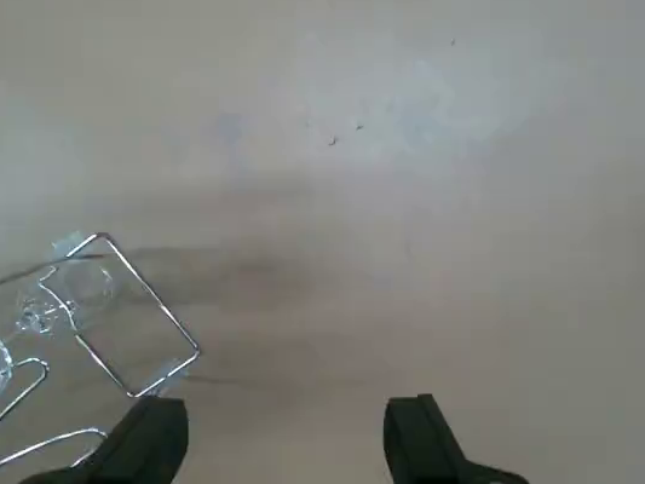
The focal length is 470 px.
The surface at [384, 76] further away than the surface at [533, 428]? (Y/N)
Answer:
N
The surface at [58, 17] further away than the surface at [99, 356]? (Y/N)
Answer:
N
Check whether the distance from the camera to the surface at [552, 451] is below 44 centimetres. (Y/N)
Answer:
N
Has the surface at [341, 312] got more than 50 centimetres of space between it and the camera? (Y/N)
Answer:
Y
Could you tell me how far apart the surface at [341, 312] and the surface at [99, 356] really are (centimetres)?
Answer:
31.9 centimetres
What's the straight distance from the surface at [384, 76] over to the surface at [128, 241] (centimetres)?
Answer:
36.2 centimetres
